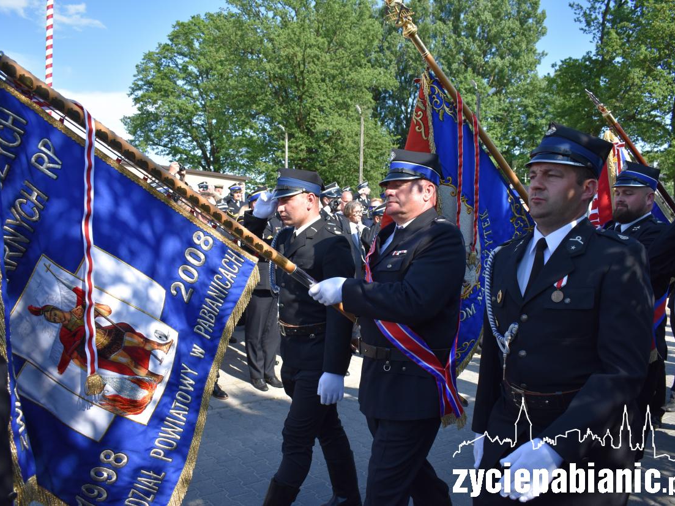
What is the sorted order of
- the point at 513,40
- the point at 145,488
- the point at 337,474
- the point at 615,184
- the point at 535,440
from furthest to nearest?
the point at 513,40
the point at 615,184
the point at 337,474
the point at 145,488
the point at 535,440

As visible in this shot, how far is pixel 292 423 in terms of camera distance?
3.66m

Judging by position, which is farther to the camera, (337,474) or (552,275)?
(337,474)

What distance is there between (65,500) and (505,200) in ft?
12.3

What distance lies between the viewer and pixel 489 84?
45.4m

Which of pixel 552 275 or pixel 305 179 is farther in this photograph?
pixel 305 179

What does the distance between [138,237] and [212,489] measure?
103 inches

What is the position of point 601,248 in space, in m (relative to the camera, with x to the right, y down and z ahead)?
(1.05, -0.02, 2.32)

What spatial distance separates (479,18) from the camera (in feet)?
146

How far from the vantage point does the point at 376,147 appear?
129 feet

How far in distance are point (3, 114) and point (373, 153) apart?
3755 cm

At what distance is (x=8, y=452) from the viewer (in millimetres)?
1167

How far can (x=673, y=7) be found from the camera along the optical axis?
22789mm

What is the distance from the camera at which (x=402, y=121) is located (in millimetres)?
49151

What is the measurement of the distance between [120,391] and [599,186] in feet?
17.9

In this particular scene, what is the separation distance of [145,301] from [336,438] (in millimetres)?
1895

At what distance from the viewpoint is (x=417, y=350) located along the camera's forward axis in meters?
3.11

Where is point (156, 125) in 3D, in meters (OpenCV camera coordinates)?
(-12.41, -8.75, 39.85)

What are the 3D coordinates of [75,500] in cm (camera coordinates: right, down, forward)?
(-105, 100, 233)

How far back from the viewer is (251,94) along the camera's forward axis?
36260 millimetres

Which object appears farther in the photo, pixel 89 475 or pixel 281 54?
pixel 281 54

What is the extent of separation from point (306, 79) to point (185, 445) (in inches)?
1380

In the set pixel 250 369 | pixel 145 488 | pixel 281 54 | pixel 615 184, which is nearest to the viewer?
pixel 145 488
